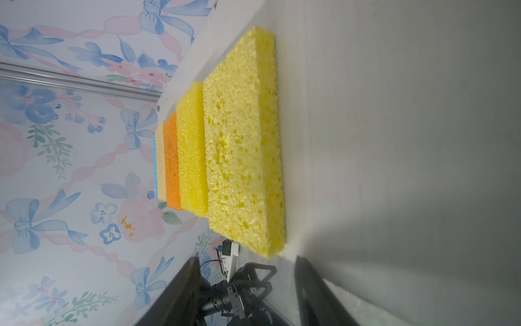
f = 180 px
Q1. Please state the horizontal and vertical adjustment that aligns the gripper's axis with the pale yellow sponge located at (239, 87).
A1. 0.3 cm left; 7.6 cm up

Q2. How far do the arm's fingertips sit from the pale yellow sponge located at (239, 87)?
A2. Around 9.7 cm

